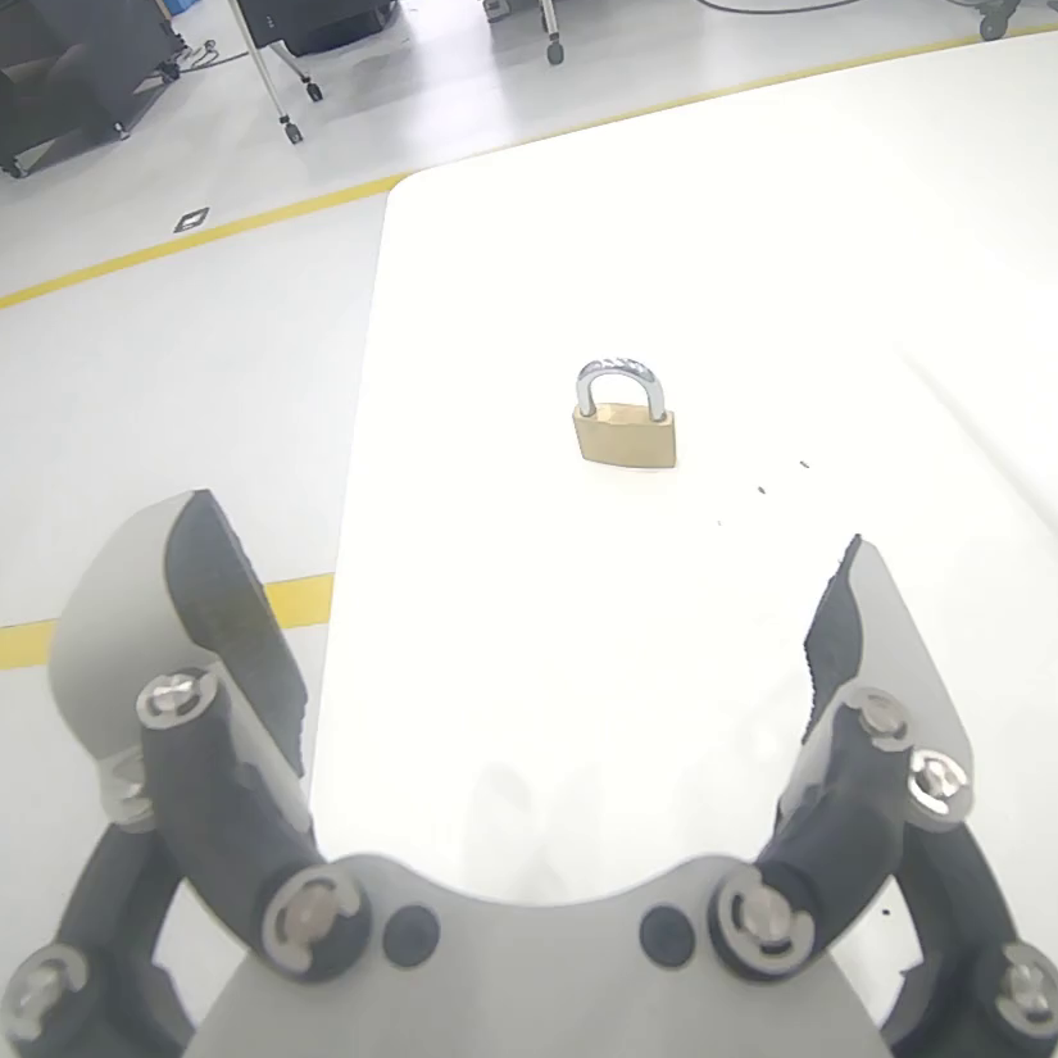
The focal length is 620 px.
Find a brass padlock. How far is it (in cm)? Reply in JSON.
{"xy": [617, 432], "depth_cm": 27.3}
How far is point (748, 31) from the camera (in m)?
1.94
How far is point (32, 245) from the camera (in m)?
2.25
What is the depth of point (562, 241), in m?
0.39
